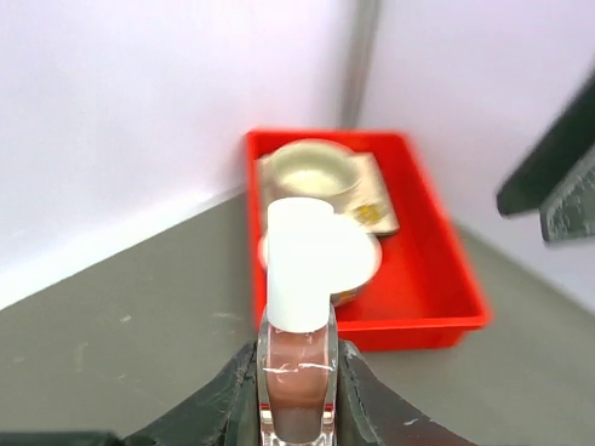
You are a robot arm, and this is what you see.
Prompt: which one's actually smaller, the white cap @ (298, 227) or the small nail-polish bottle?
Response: white cap

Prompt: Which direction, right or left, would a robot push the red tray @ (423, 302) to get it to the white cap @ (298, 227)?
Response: left

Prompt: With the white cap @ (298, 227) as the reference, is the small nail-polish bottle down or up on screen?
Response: down

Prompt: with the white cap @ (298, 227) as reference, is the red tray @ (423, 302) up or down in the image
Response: down

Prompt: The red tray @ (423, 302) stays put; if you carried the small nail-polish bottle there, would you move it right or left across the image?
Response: right

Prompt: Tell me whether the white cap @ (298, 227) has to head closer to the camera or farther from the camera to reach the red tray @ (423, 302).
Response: farther

